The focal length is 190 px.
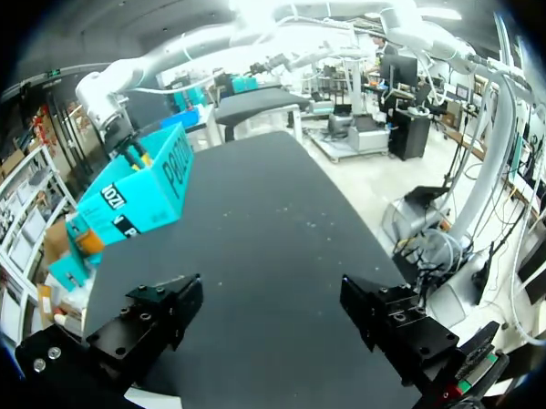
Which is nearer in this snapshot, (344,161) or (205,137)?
(205,137)

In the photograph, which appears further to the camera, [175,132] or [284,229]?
[175,132]

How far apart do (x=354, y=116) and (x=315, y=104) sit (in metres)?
1.39

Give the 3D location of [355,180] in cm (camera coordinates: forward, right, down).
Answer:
(164.4, 74.8, -22.0)

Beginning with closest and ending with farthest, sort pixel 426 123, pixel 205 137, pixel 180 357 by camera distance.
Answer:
pixel 180 357 < pixel 205 137 < pixel 426 123

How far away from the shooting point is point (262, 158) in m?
0.61

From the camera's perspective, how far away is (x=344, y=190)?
1.56m

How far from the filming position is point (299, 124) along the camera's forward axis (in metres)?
1.41

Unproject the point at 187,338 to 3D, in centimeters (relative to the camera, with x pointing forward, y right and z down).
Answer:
(22.4, -13.3, 20.7)

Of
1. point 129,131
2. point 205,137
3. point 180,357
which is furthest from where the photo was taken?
point 205,137

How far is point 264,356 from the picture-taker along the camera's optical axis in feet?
0.66

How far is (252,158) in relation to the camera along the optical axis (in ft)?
2.02

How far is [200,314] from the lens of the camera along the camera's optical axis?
0.26 metres

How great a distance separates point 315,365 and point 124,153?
684 mm

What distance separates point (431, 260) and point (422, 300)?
23.3 centimetres

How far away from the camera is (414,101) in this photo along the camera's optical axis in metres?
1.58

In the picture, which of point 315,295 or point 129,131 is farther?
point 129,131

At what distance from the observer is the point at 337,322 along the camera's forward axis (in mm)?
223

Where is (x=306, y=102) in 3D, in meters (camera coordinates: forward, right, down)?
(1.271, 0.249, -0.756)

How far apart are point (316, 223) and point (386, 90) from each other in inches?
87.77

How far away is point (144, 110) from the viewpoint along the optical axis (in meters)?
1.32

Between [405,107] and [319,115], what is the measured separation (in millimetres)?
1567

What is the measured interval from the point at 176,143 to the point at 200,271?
0.41 meters
